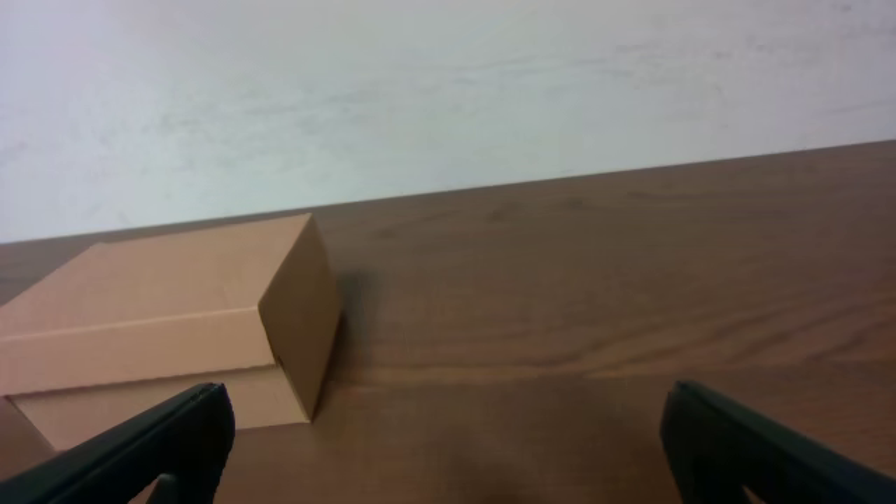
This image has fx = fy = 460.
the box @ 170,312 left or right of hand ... Left
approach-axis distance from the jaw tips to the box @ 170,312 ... 6 in
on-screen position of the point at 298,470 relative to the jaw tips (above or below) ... Below
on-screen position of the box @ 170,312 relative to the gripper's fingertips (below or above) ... Above
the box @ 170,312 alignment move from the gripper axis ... Left: 6 in, then down: 3 in
